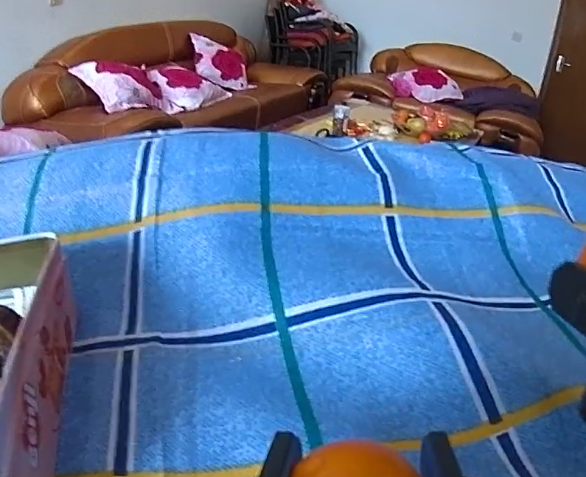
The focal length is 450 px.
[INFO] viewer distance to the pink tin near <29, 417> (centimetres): 13.5
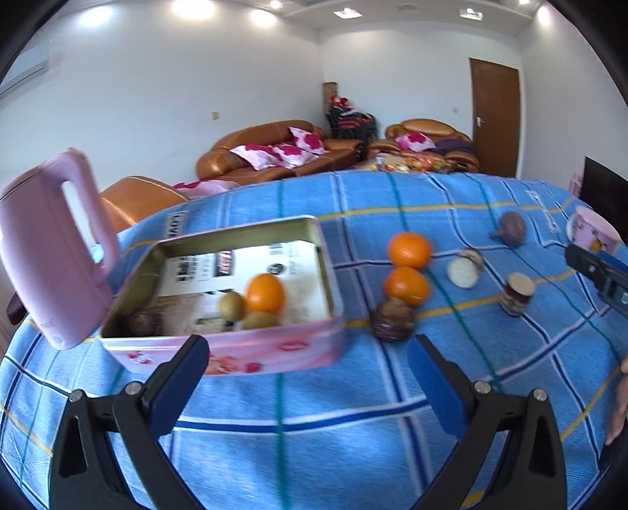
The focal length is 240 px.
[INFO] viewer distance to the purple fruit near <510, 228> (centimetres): 23.2
